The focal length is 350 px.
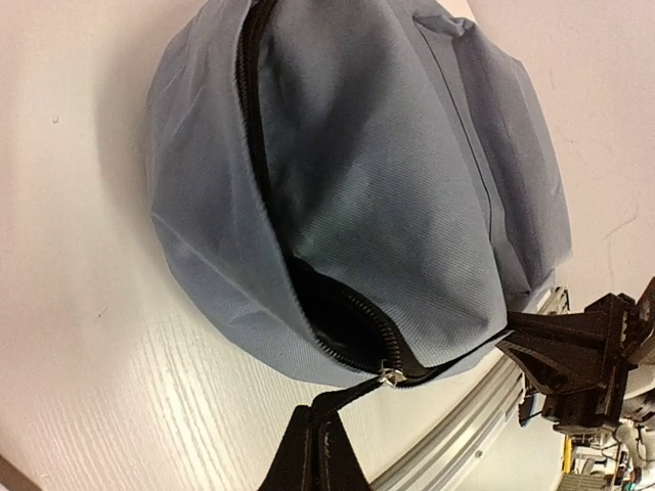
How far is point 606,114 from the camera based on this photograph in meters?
0.50

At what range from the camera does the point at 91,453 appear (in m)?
0.14

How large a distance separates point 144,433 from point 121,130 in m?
0.18

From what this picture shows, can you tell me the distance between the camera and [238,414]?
0.20 meters

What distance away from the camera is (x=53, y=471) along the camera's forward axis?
0.13 meters

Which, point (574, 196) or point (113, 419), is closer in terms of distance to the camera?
point (113, 419)

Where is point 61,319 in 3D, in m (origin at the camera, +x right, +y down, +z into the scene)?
(-0.140, 0.044, 0.151)

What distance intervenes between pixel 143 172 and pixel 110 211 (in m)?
0.03

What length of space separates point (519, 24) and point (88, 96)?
0.83 metres

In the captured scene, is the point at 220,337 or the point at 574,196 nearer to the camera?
the point at 220,337

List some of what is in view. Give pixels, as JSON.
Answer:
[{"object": "silver slider", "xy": [390, 376]}]

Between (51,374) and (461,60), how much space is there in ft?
1.12

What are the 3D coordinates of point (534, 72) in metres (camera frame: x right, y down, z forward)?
(0.469, -0.363, 0.598)

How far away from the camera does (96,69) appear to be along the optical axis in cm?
17.5

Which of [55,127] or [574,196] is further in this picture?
[574,196]

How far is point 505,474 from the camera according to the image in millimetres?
417

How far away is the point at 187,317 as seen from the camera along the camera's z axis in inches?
7.74

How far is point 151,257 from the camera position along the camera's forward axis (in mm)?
189
